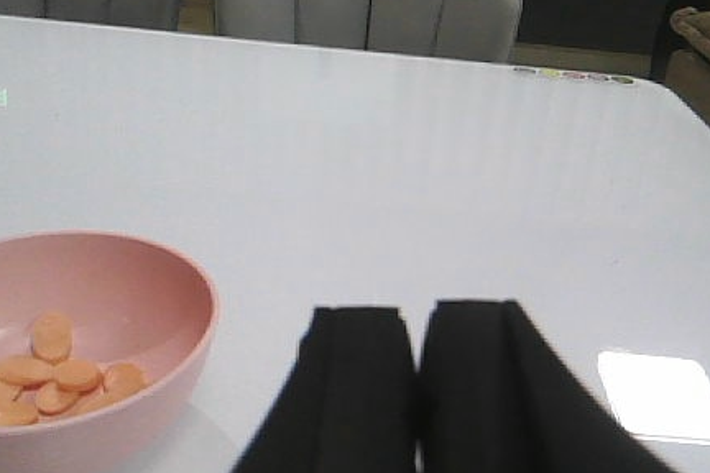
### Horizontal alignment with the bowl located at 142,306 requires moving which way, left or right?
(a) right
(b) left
(b)

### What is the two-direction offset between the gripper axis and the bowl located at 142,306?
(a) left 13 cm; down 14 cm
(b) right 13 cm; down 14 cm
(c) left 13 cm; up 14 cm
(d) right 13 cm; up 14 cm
(a)

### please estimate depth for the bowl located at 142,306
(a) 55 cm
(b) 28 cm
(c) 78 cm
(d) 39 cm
(d)

